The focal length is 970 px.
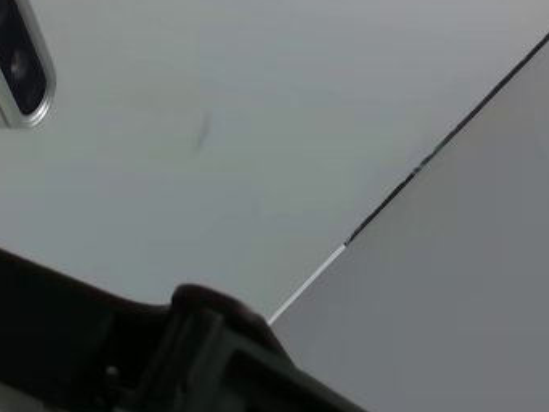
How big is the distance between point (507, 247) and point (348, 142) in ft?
0.496

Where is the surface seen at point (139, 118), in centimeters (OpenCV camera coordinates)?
(-10.0, -6.5, 71.8)

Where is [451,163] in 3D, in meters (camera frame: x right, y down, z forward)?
(0.148, -0.036, 0.830)

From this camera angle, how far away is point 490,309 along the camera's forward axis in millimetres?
723

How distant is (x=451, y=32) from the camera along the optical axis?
0.827 metres

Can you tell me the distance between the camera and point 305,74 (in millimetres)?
773

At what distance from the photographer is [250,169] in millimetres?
769

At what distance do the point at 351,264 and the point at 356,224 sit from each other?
3.6cm

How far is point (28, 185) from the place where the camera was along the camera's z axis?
69.0 centimetres

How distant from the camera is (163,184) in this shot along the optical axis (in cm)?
73.8

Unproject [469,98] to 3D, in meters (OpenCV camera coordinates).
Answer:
(0.166, -0.092, 0.848)

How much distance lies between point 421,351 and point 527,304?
0.269ft

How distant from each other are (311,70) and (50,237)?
0.244 m

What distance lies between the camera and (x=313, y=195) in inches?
31.49

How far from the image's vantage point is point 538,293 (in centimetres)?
71.3

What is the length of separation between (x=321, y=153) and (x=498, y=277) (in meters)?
0.169

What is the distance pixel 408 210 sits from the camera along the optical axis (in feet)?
2.687

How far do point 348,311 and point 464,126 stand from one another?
0.653 feet
